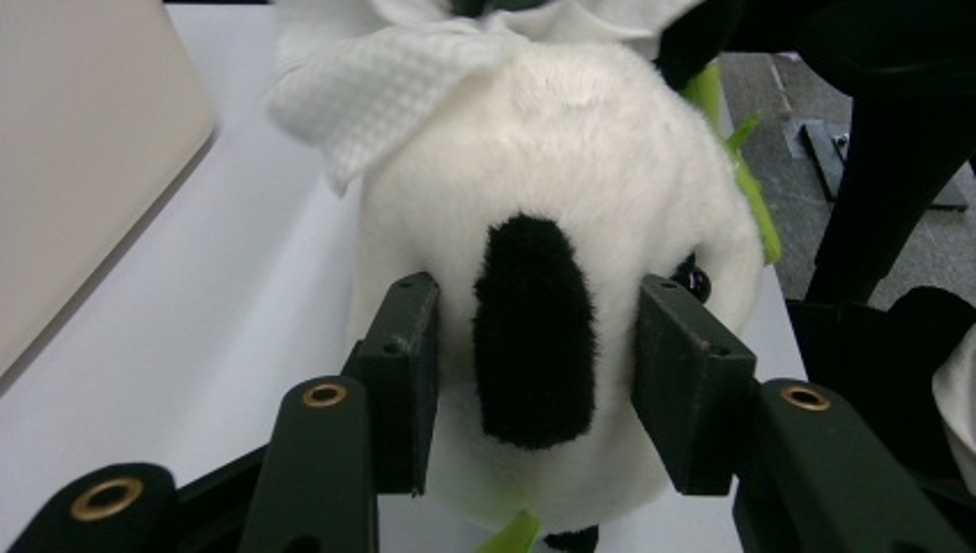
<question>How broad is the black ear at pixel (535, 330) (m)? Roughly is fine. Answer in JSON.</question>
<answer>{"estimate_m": 0.02}</answer>
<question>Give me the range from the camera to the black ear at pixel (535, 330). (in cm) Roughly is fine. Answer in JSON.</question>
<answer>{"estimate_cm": 9}</answer>
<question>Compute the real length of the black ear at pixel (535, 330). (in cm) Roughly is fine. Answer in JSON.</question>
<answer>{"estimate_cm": 4}</answer>
